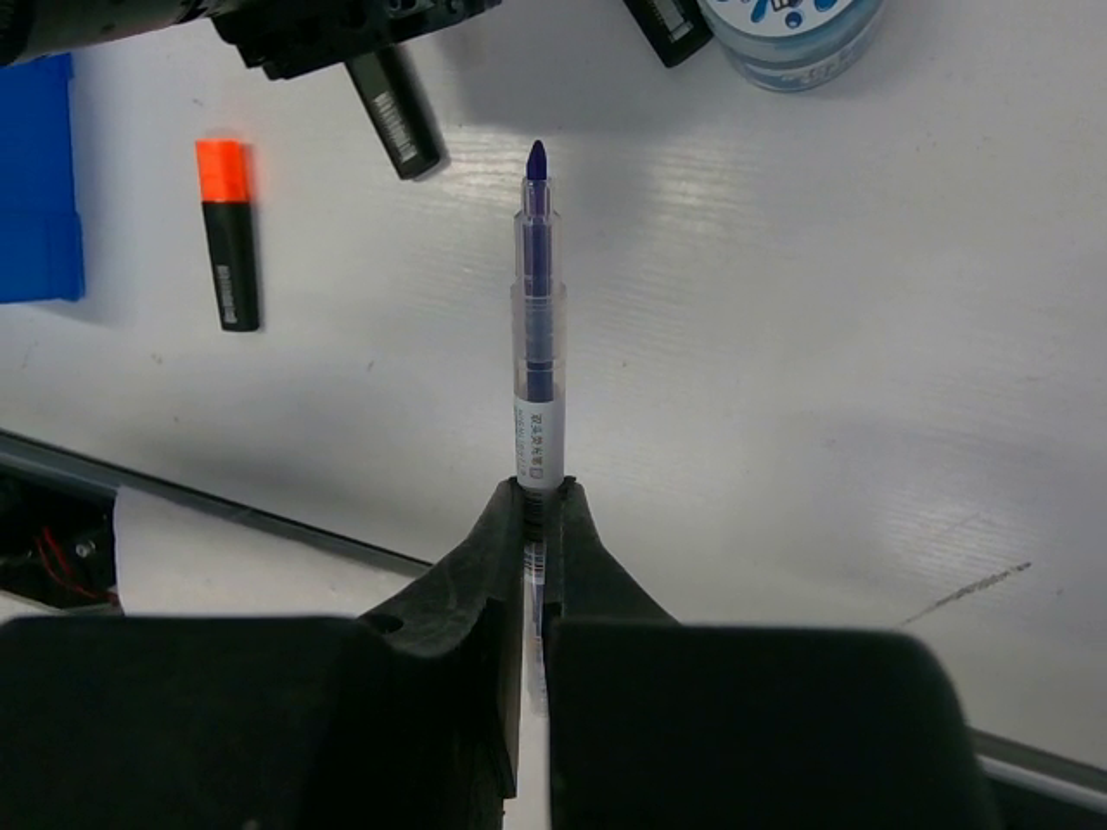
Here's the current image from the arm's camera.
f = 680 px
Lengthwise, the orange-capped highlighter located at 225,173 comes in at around 10 cm.
